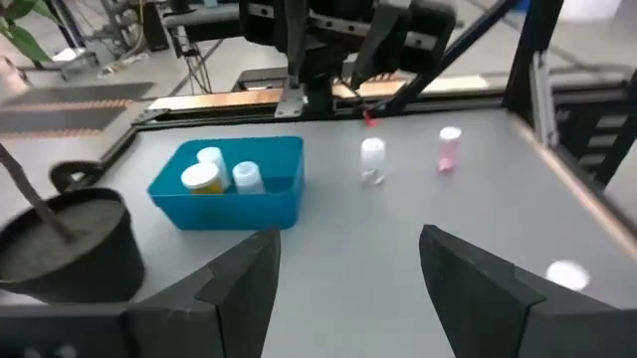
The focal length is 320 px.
Prompt: Camera's-eye view: which sideways move, left or right, would carry the gripper clear of the potted plant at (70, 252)? Return JSON.
Response: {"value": "right"}

Prompt: Poking the potted plant so it moves toward the image's vertical centre line: left or right side? Return JSON.
Response: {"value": "left"}

Prompt: Suppose the gripper picks items starting from the bottom of the frame and working up. Which of the white cap at (200, 175) or the potted plant does it pick first? Return JSON.
Response: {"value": "the potted plant"}

Prompt: If a marble started at the white cap at (200, 175) and rolled straight toward the left edge of the photo, would it cross the photo's centre line? Return JSON.
Response: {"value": "no"}

